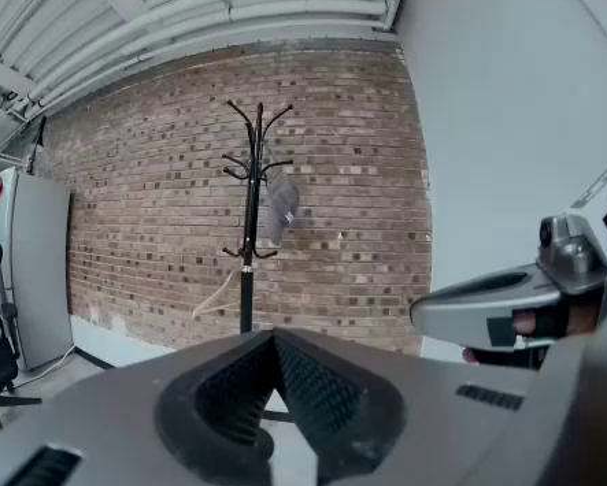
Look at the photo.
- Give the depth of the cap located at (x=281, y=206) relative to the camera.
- The image puts the cap located at (x=281, y=206) at a depth of 30.1 in.
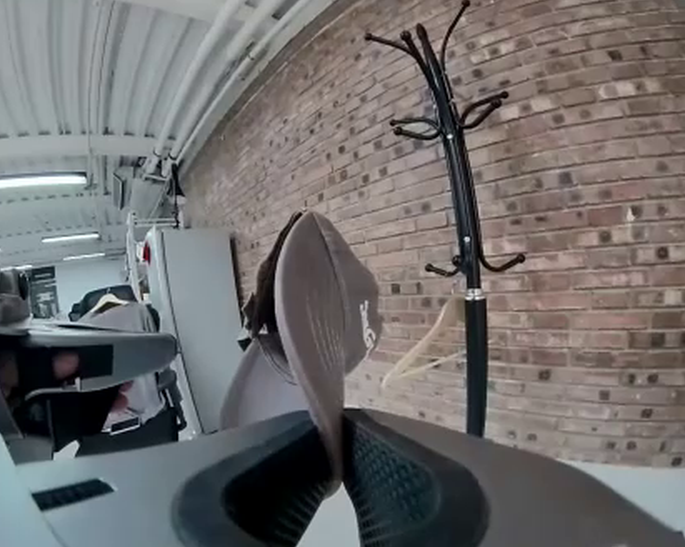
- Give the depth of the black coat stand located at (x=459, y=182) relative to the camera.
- The image puts the black coat stand located at (x=459, y=182) at a depth of 21.7 in.
